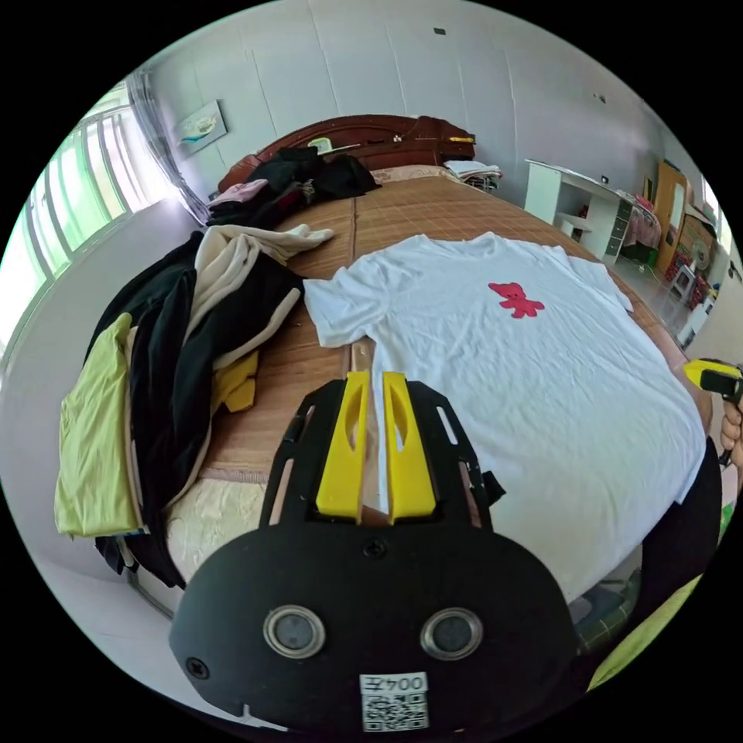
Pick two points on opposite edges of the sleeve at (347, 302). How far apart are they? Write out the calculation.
Real size ≈ 17.0 cm
Opposite edges: (310, 316), (387, 289)
Size in the image = √((387 − 310)² + (316 − 289)²) = 82 px
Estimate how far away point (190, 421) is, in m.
0.268
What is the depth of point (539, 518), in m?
0.155
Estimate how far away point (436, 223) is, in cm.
67.4
